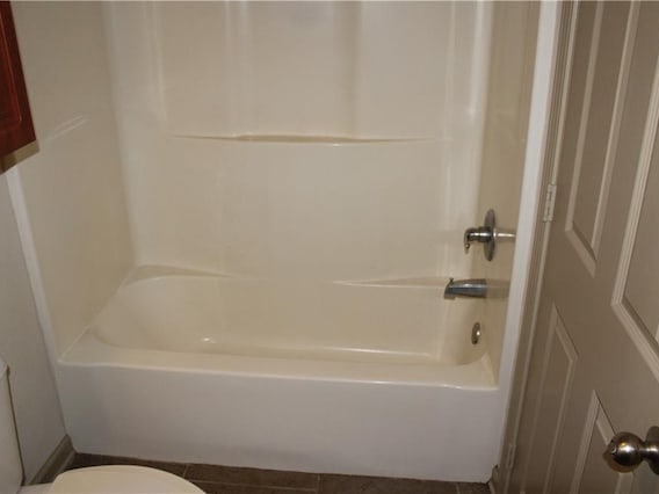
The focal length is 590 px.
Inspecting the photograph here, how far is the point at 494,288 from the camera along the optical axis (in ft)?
5.86

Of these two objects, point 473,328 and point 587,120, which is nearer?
point 587,120

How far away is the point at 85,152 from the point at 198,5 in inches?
25.8

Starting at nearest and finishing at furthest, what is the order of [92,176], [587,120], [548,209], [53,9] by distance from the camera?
[587,120]
[548,209]
[53,9]
[92,176]

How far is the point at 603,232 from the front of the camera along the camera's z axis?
1032 millimetres

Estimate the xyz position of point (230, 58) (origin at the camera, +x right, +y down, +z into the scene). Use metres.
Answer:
(-0.36, -0.68, 2.14)

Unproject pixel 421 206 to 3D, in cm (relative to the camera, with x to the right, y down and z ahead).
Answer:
(35, -15, 225)

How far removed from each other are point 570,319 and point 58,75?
1526mm

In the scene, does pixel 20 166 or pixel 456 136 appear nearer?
pixel 20 166

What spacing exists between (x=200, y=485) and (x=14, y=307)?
78 cm

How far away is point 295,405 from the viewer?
1.77 metres

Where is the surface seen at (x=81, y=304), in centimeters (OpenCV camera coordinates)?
(-81, 19, 192)

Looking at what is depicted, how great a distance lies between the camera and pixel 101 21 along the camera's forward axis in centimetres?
206

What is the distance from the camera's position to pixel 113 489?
126 cm

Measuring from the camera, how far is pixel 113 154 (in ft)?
7.14

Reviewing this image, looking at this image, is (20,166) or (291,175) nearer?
(20,166)

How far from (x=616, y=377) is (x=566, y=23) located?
728mm

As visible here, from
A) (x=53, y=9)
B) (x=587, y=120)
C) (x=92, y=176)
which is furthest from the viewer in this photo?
(x=92, y=176)

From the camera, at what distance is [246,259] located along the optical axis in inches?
93.6

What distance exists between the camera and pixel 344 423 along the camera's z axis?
1.79 m

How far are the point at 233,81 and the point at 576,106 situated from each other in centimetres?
132

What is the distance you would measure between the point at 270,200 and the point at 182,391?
0.82m

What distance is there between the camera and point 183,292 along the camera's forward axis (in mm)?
2376
